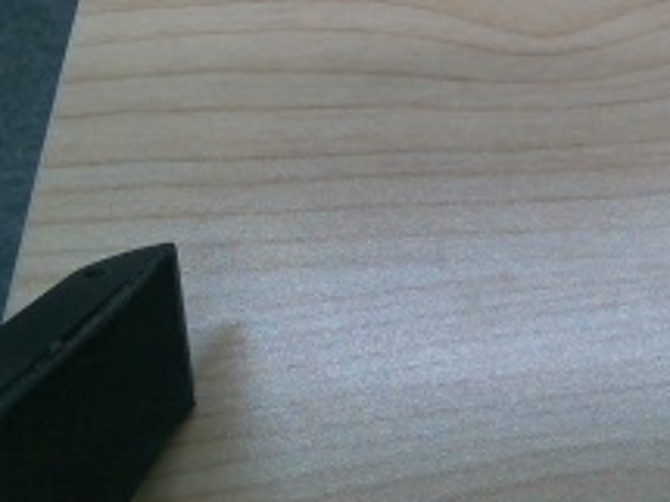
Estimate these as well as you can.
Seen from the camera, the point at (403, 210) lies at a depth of 0.109 m.
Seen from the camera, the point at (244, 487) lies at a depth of 0.095 m.
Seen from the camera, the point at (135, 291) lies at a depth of 0.078 m.
